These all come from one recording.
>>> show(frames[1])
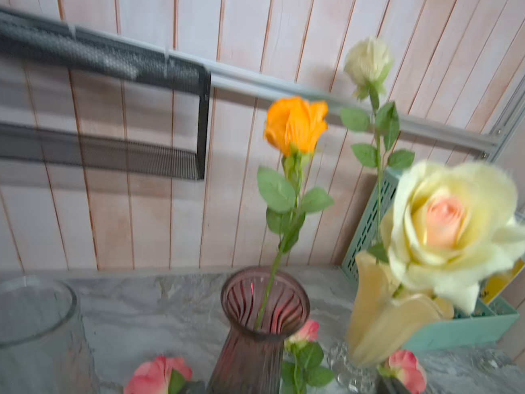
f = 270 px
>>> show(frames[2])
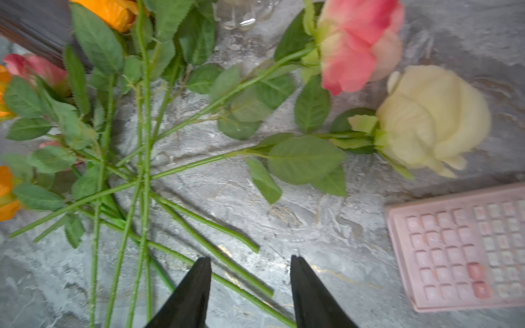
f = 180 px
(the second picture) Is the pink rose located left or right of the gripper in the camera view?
Right
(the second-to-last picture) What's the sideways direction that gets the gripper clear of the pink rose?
Right
